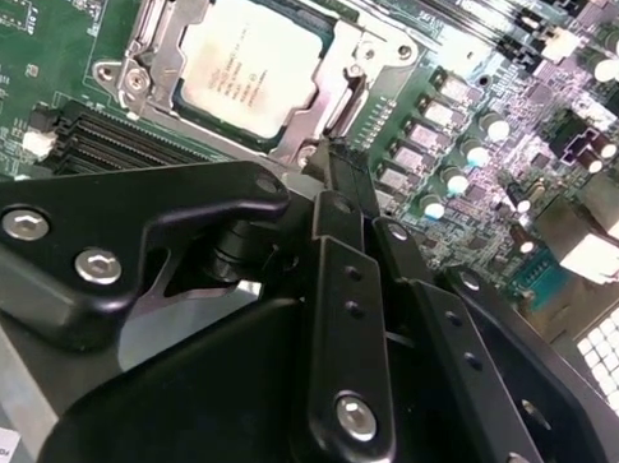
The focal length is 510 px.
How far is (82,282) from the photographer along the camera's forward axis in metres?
0.07

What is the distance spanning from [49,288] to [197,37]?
124mm

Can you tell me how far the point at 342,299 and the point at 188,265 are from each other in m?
0.04

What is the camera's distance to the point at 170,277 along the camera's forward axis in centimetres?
10.3

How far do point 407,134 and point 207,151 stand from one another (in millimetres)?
79

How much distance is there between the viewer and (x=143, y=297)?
0.10 meters

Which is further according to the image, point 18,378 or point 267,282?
point 267,282

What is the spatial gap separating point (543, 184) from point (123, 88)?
0.558 feet

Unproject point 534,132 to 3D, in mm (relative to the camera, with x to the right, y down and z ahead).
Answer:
(87, -39, 196)

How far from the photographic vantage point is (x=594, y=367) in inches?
7.91

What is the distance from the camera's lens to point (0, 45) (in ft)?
0.58

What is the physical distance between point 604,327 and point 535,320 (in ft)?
0.11

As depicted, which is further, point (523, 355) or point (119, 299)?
point (523, 355)

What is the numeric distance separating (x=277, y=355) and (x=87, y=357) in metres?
0.03

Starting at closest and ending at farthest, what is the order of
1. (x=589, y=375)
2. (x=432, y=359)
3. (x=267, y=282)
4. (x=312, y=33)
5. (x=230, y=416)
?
(x=230, y=416) < (x=432, y=359) < (x=267, y=282) < (x=312, y=33) < (x=589, y=375)

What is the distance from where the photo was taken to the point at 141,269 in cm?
7.7

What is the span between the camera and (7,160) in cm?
20.3

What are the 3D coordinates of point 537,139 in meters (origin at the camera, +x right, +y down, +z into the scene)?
(0.090, -0.036, 0.198)

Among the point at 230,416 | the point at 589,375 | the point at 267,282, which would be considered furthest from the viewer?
the point at 589,375

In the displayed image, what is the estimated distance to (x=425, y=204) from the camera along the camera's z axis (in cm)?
20.8

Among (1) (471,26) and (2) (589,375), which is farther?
(2) (589,375)

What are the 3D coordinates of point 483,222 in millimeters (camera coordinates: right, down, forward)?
(75, -4, 221)

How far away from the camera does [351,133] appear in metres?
0.20
